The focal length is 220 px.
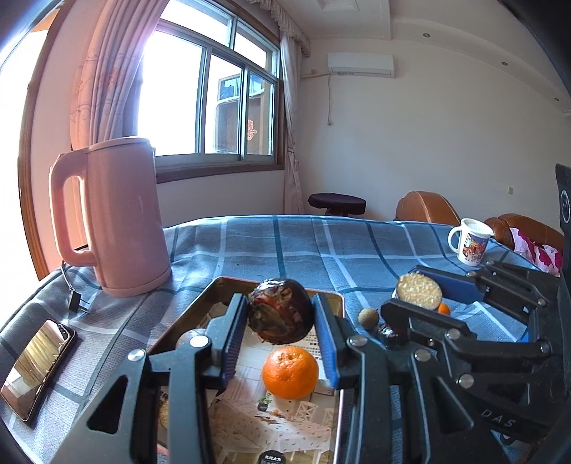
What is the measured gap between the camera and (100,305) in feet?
0.749

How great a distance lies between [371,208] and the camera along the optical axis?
7.773 feet

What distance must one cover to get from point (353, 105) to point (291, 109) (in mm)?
756

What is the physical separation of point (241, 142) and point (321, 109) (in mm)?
1208

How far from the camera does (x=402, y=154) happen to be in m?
2.014

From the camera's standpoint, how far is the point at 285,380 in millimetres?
139

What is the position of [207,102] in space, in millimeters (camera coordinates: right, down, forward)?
(-519, -1026, 1274)

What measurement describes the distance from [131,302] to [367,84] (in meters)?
2.809

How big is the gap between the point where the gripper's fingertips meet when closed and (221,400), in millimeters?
108

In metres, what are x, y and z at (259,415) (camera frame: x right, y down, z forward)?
(-0.016, 0.136, 0.134)

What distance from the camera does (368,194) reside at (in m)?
2.330

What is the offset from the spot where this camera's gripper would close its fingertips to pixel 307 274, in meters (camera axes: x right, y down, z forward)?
(0.045, 0.014, 0.222)

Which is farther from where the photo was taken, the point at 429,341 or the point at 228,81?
the point at 228,81

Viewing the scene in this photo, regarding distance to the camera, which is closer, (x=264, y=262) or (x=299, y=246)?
(x=264, y=262)

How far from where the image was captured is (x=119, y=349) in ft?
0.537

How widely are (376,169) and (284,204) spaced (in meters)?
1.157

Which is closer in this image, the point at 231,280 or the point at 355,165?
the point at 231,280

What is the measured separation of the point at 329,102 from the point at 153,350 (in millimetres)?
2763

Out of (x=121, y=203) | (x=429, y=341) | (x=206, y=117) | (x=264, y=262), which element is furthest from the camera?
(x=206, y=117)

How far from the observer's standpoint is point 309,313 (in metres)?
0.114

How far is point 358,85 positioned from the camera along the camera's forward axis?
6.301ft

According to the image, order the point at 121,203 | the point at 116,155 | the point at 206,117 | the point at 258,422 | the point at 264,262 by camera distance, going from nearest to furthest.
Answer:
the point at 258,422 → the point at 116,155 → the point at 121,203 → the point at 264,262 → the point at 206,117

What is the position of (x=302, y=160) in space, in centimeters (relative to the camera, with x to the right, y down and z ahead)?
(27.9, -102.4, 251.1)

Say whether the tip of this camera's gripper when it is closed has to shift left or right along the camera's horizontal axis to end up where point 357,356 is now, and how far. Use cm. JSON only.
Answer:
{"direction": "right", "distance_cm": 2.9}

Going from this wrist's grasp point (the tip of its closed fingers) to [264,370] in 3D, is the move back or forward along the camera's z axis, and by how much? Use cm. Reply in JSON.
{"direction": "forward", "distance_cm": 2.3}

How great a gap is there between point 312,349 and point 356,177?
245.0 centimetres

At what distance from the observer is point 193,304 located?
19.9cm
